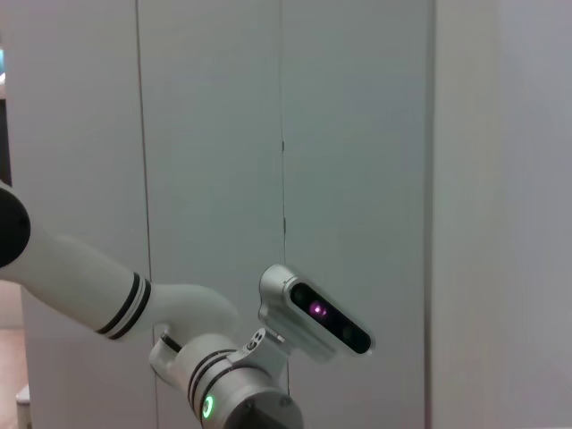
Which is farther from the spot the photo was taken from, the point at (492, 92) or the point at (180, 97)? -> The farther one is the point at (180, 97).
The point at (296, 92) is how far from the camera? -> Estimated at 1.4 m.
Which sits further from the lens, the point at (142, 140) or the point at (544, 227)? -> Looks like the point at (142, 140).
